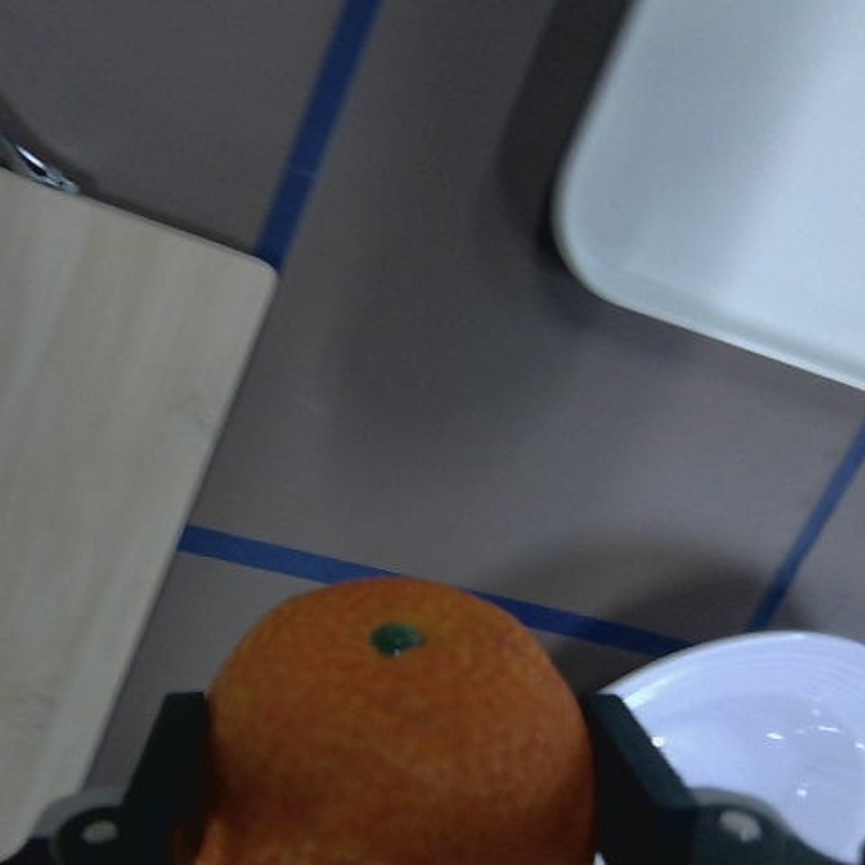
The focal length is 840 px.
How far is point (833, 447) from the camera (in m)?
0.322
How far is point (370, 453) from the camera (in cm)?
27.8
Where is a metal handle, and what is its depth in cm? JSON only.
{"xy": [18, 157], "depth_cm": 21.7}
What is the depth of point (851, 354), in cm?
30.7
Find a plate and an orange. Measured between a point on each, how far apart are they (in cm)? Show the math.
Plate: at (775, 719), depth: about 32.9 cm
Orange: at (395, 725), depth: about 12.6 cm
Difference in the image plane: about 18.1 cm
Depth difference = 32.9 - 12.6 = 20.3 cm
Total distance = sqrt(difference in the image plane^2 + depth difference^2) = sqrt(18.1^2 + 20.3^2) = 27.2 cm
